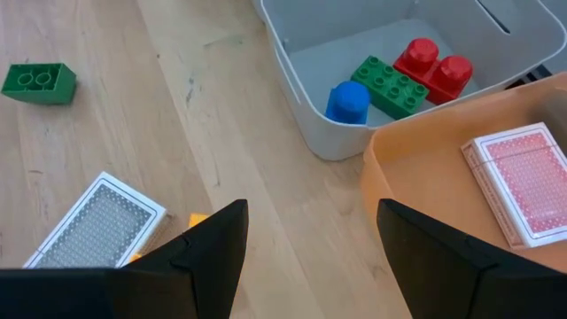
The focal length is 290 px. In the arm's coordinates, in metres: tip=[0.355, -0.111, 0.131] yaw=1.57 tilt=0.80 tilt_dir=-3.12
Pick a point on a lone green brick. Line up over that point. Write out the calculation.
Lone green brick: pixel (38, 81)
Where the gripper would land: (303, 253)
Gap right in the picture ≈ -0.240 m
Gap up in the picture ≈ 0.148 m
Picture right, in the arm's axes = (cos(yaw), sin(yaw)) = (cos(1.57), sin(1.57)) = (0.001, 1.000)
Picture up, in the arm's axes = (-sin(yaw), cos(yaw)) = (-1.000, 0.001)
Move = gap right · picture right + gap up · picture up = -0.240 · (0.001, 1.000) + 0.148 · (-1.000, 0.001) = (-0.148, -0.240) m
Target = tip + move = (0.355, -0.111) + (-0.148, -0.240) = (0.207, -0.351) m
Distance to move = √((-0.148)² + (-0.240)²) = 0.282 m
Lined up already (within 0.02 m)? 0.282 ≥ 0.02, so no
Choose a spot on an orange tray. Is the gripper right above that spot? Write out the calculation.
Orange tray: pixel (416, 187)
Where the gripper would land: (303, 253)
Gap right in the picture ≈ 0.097 m
Gap up in the picture ≈ 0.052 m
Picture right, in the arm's axes = (cos(yaw), sin(yaw)) = (cos(1.57), sin(1.57)) = (0.001, 1.000)
Picture up, in the arm's axes = (-sin(yaw), cos(yaw)) = (-1.000, 0.001)
Move = gap right · picture right + gap up · picture up = 0.097 · (0.001, 1.000) + 0.052 · (-1.000, 0.001) = (-0.052, 0.097) m
Target = tip + move = (0.355, -0.111) + (-0.052, 0.097) = (0.303, -0.014) m
Distance to move = √((-0.052)² + 0.097²) = 0.110 m
Lined up (within 0.02 m)? 0.110 ≥ 0.02, so no
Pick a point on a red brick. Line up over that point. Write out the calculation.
Red brick: pixel (434, 66)
Where the gripper would land: (303, 253)
Gap right in the picture ≈ 0.124 m
Gap up in the picture ≈ 0.158 m
Picture right, in the arm's axes = (cos(yaw), sin(yaw)) = (cos(1.57), sin(1.57)) = (0.001, 1.000)
Picture up, in the arm's axes = (-sin(yaw), cos(yaw)) = (-1.000, 0.001)
Move = gap right · picture right + gap up · picture up = 0.124 · (0.001, 1.000) + 0.158 · (-1.000, 0.001) = (-0.158, 0.124) m
Target = tip + move = (0.355, -0.111) + (-0.158, 0.124) = (0.197, 0.013) m
Distance to move = √((-0.158)² + 0.124²) = 0.201 m
Lined up already (within 0.02 m)? 0.201 ≥ 0.02, so no
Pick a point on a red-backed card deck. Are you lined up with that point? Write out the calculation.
Red-backed card deck: pixel (518, 181)
Where the gripper would land: (303, 253)
Gap right in the picture ≈ 0.170 m
Gap up in the picture ≈ 0.050 m
Picture right, in the arm's axes = (cos(yaw), sin(yaw)) = (cos(1.57), sin(1.57)) = (0.001, 1.000)
Picture up, in the arm's axes = (-sin(yaw), cos(yaw)) = (-1.000, 0.001)
Move = gap right · picture right + gap up · picture up = 0.170 · (0.001, 1.000) + 0.050 · (-1.000, 0.001) = (-0.050, 0.170) m
Target = tip + move = (0.355, -0.111) + (-0.050, 0.170) = (0.305, 0.059) m
Distance to move = √((-0.050)² + 0.170²) = 0.177 m
Lined up (within 0.02 m)? 0.177 ≥ 0.02, so no
